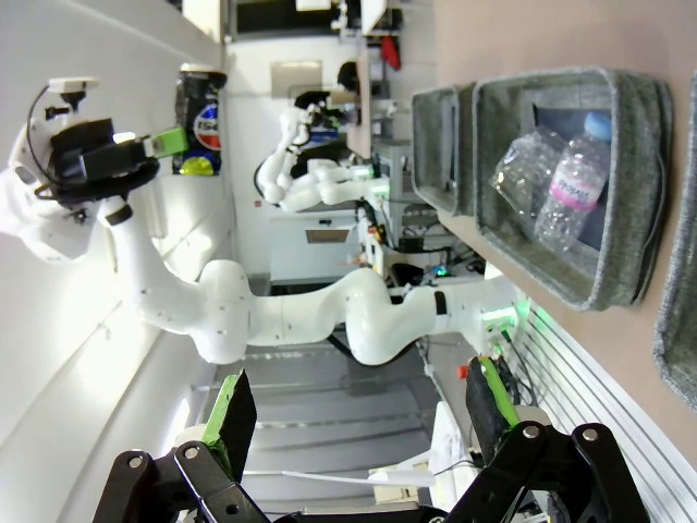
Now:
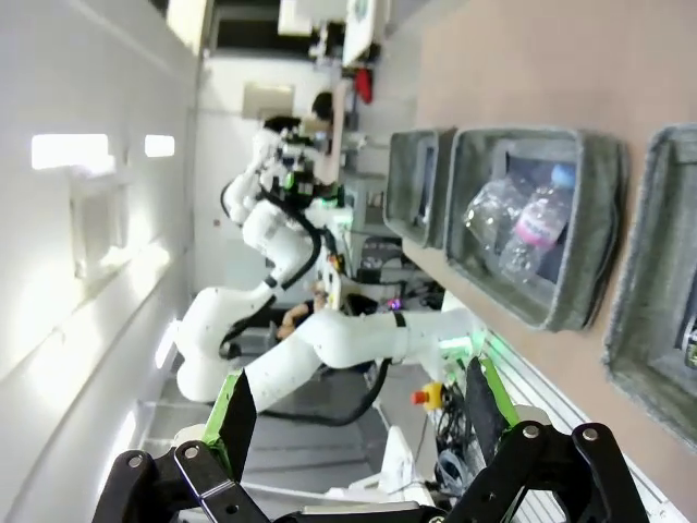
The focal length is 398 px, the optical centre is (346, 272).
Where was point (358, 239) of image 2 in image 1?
[397, 208]
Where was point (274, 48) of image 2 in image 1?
[297, 26]
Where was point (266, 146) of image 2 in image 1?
[294, 123]
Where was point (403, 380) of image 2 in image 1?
[455, 348]
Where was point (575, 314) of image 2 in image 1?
[623, 288]
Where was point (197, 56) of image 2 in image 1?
[219, 42]
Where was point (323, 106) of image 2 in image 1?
[347, 76]
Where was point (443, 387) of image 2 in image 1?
[490, 360]
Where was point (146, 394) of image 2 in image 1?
[199, 379]
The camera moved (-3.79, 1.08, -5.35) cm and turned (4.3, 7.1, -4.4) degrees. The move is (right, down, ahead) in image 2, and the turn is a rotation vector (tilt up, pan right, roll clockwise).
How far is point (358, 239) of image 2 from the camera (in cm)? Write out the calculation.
Match in image 1: (397, 208)
Lens distortion: small
With the camera's turn undone = (397, 208) rotated by (-4.3, -7.1, 4.4) degrees = (351, 241)
Parallax in x = 351 - 358 = -7 px, too small to triangulate
Estimated depth ≈ 221.8 cm
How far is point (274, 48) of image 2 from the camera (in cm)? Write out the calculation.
Match in image 1: (297, 26)
Lens distortion: too large to triangulate
Estimated depth ≈ 517.9 cm
